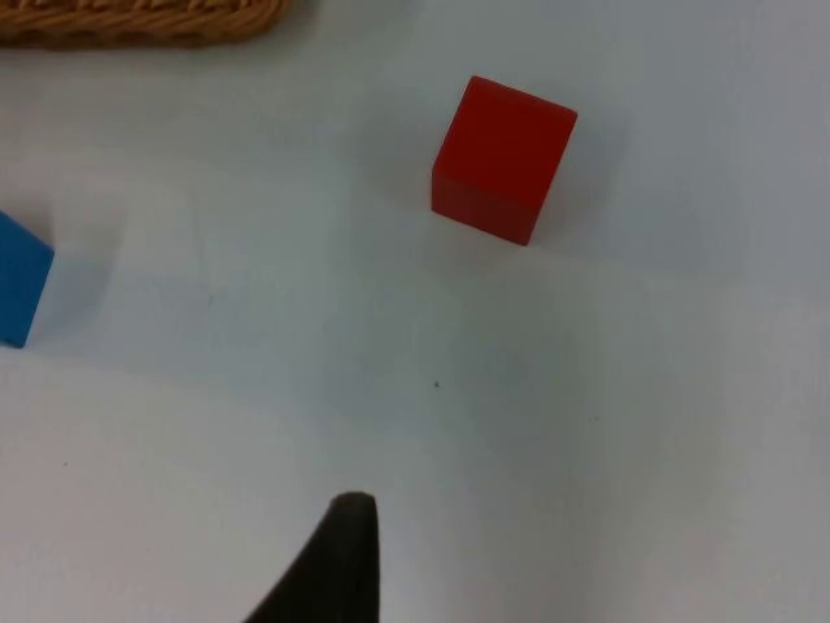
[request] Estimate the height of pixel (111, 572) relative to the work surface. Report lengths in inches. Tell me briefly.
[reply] It's 0.0 inches up.
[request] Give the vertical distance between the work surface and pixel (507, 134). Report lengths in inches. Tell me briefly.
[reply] It's 1.9 inches up.
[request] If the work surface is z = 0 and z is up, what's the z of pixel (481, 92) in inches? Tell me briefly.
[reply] It's 1.9 inches up.
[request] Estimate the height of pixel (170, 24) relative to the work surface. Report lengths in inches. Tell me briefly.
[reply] Its height is 2.2 inches.
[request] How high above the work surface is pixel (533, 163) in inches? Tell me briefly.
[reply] Its height is 1.9 inches.
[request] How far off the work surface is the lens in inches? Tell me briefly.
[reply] It's 13.8 inches up.
